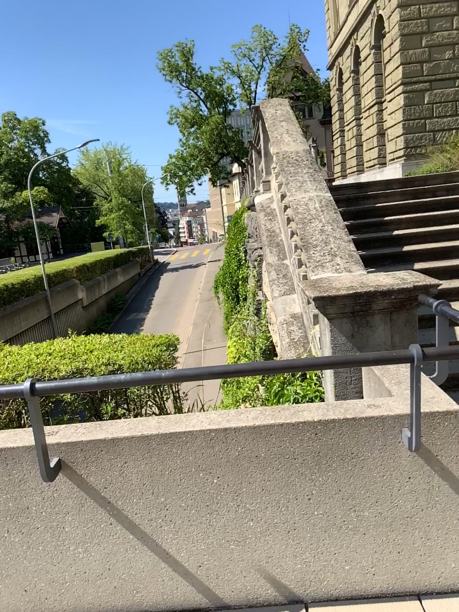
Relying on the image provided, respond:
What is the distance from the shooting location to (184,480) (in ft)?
6.49

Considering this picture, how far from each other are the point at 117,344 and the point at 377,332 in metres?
1.50

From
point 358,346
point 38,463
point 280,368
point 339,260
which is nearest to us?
point 280,368

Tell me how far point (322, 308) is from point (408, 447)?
0.96 metres

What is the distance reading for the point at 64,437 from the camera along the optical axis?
198 centimetres

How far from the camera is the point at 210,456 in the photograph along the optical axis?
1959 mm

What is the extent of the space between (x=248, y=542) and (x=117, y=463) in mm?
611

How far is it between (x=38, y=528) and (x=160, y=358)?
119cm

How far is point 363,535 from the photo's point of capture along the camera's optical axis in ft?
6.60

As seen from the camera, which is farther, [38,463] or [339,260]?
[339,260]

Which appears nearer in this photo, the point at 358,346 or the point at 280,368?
the point at 280,368

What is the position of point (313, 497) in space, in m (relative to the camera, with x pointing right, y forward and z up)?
(0.33, 1.98, -0.77)

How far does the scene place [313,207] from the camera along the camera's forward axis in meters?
3.80

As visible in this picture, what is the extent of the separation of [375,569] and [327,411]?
0.68 metres

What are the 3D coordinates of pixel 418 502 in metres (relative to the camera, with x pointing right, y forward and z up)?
(0.74, 1.99, -0.79)

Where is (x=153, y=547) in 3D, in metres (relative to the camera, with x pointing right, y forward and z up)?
(-0.30, 2.04, -0.99)

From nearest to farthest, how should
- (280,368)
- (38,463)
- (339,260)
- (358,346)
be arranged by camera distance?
(280,368) → (38,463) → (358,346) → (339,260)

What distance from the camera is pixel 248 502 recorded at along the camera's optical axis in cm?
199

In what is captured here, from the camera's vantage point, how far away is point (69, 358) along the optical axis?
10.1ft

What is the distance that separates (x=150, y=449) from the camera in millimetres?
1965

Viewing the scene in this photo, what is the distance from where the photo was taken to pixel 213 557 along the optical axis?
204cm

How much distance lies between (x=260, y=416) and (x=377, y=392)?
60 centimetres

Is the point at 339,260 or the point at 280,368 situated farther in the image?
the point at 339,260
